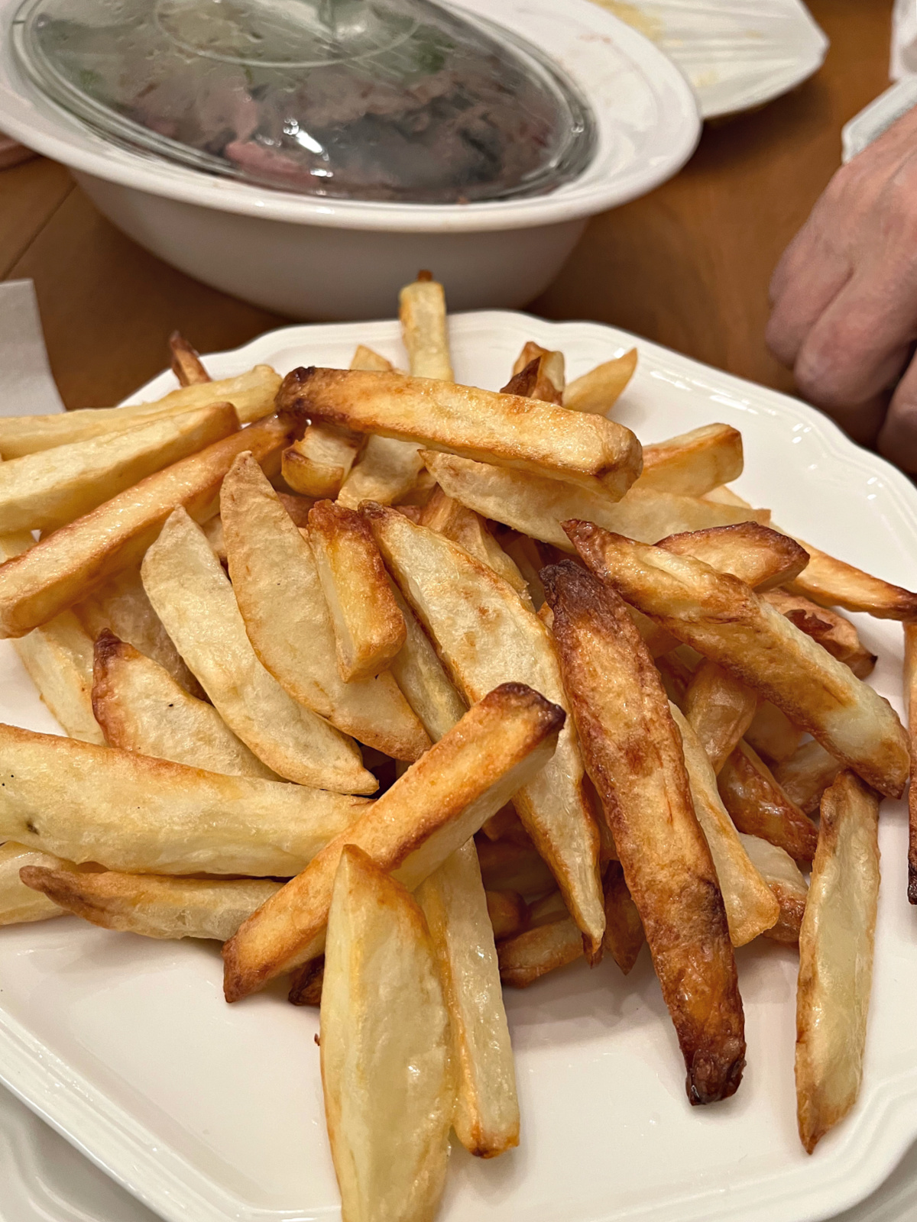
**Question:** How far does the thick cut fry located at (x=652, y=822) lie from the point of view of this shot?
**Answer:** approx. 22.5 centimetres

